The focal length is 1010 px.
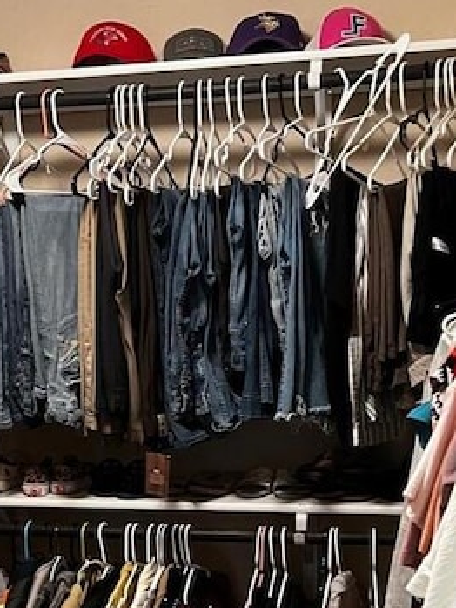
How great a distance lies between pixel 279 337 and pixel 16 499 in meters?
0.80

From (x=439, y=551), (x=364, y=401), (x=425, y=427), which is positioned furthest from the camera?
(x=364, y=401)

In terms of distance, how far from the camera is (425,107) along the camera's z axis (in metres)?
2.73

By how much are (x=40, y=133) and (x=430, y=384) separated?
54.7 inches

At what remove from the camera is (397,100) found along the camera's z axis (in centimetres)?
274

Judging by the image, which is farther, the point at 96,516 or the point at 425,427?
the point at 96,516

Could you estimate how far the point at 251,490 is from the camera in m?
2.54

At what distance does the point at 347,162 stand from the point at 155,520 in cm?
107

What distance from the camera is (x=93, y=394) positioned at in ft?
7.69

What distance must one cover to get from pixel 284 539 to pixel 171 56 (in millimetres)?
1214

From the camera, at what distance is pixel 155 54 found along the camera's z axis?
9.19 feet

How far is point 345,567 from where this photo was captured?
272 cm

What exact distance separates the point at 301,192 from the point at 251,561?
1034 mm

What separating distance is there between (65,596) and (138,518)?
15.9 inches

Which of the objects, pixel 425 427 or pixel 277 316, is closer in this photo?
pixel 425 427

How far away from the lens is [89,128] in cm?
285

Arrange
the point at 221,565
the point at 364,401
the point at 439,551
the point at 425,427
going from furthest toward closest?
the point at 221,565, the point at 364,401, the point at 425,427, the point at 439,551

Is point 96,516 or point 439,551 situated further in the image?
point 96,516

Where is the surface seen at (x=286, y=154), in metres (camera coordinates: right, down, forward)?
(0.15, -0.39, 2.79)

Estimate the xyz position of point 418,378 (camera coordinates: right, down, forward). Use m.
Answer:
(0.41, 0.17, 2.24)

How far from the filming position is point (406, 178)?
2.48 metres

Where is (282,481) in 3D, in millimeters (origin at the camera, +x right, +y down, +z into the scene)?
(142, 458, 2589)

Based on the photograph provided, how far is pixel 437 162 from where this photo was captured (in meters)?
2.57
